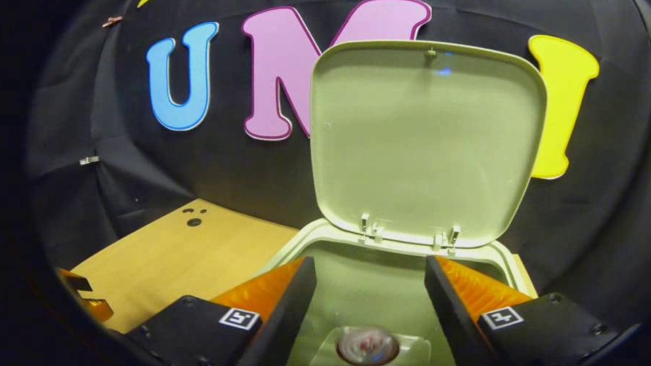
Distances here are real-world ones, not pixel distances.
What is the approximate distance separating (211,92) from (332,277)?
492mm

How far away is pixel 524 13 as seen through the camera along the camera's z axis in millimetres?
158

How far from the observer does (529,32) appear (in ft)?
0.572

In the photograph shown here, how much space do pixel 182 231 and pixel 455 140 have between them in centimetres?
80.3

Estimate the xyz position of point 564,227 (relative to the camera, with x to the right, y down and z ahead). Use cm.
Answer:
(54.6, 14.5, 31.8)

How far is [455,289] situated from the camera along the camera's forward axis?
93 millimetres

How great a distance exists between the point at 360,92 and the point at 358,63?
26 mm

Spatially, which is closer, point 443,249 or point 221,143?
point 443,249

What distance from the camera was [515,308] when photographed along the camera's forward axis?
5.5 cm

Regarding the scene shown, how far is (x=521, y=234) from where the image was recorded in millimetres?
391

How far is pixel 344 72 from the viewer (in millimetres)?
161

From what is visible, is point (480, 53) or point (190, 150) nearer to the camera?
point (480, 53)

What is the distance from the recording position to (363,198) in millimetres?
209

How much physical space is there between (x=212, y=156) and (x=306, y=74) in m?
0.372

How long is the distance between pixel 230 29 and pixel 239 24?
2.6 centimetres

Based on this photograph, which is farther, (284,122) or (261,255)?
(261,255)

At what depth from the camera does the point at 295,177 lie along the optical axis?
1.684 feet

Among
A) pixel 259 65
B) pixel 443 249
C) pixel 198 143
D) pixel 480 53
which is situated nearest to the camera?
pixel 480 53

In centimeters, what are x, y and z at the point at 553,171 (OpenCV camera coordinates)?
(41.6, -1.2, 27.7)

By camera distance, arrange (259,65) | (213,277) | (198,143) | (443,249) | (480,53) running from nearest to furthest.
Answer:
(480,53)
(443,249)
(259,65)
(213,277)
(198,143)

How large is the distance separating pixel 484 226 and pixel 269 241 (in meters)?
0.584

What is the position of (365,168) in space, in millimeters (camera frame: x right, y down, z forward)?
(34, -14, 194)

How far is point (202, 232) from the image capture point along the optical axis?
664 millimetres
